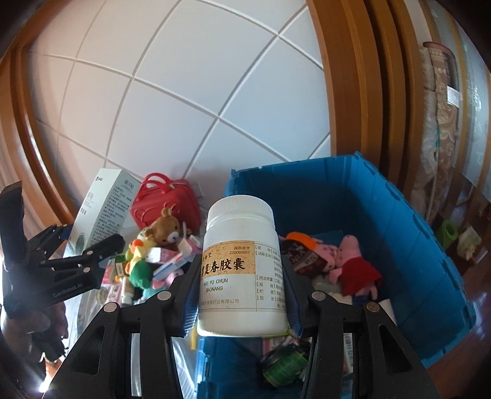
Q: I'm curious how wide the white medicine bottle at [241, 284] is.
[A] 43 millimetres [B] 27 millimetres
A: A
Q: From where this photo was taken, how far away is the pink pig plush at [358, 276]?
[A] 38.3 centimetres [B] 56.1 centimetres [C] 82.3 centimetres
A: A
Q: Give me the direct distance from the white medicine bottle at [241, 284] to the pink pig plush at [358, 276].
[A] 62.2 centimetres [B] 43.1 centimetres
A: B
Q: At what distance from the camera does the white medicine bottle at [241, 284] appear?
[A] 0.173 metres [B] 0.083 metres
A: B
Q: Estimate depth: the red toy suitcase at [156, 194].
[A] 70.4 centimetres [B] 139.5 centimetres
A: A
